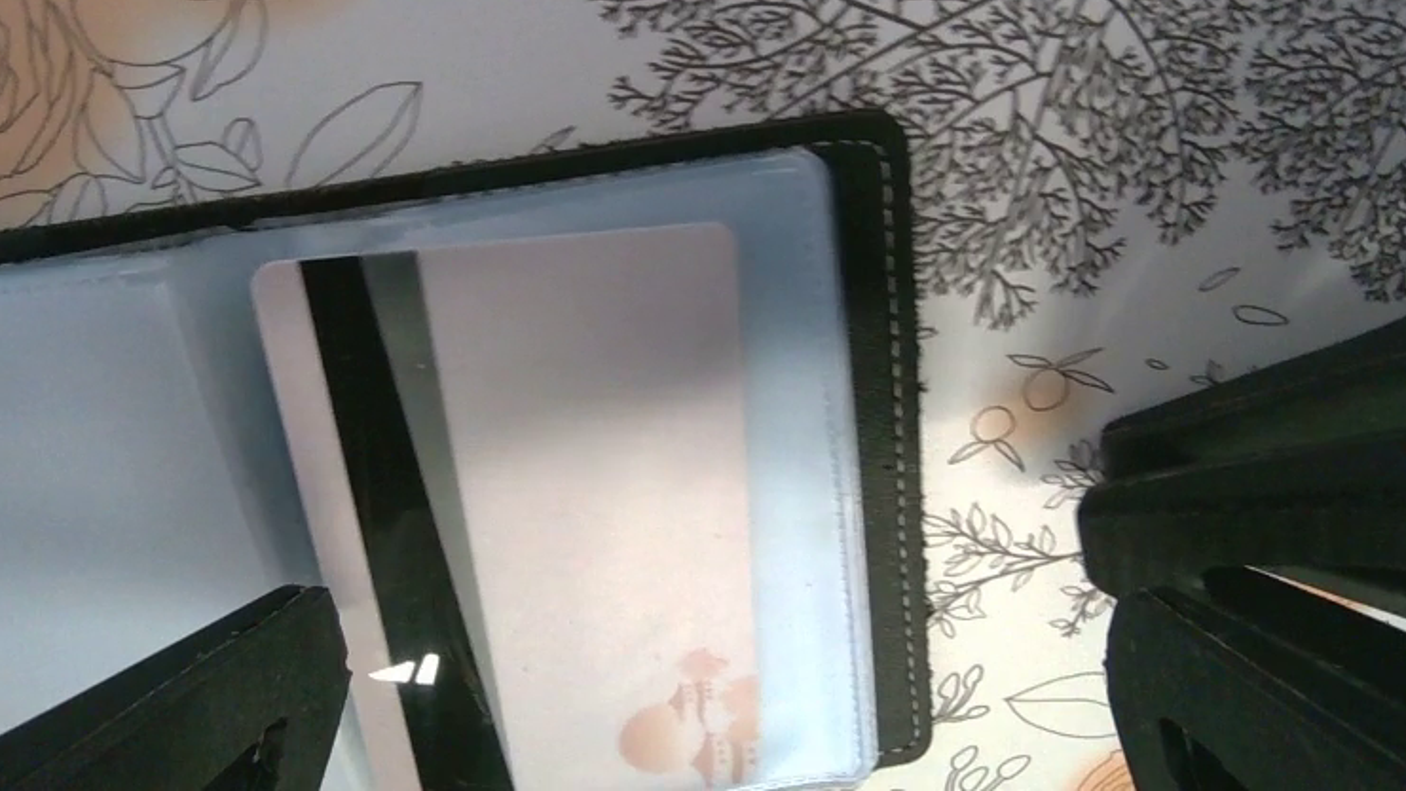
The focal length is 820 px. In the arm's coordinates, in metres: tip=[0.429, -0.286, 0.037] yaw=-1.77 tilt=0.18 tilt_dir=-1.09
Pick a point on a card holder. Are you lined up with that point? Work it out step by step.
Card holder: pixel (131, 270)
Where the gripper would land: (712, 553)
Offset right in the picture: about -0.068 m
Offset up in the picture: about 0.041 m
Picture right, in the arm's axes = (cos(yaw), sin(yaw)) = (cos(-1.77), sin(-1.77)) = (-0.198, -0.980)
Picture up, in the arm's axes = (-sin(yaw), cos(yaw)) = (0.980, -0.198)
Move = offset right * picture right + offset up * picture up = -0.068 * (-0.198, -0.980) + 0.041 * (0.980, -0.198) = (0.054, 0.059) m
New position = tip + move = (0.429, -0.286) + (0.054, 0.059) = (0.483, -0.227) m
Distance to move = sqrt(0.054^2 + 0.059^2) = 0.080 m
Lined up (within 0.02 m)? 0.080 >= 0.02, so no
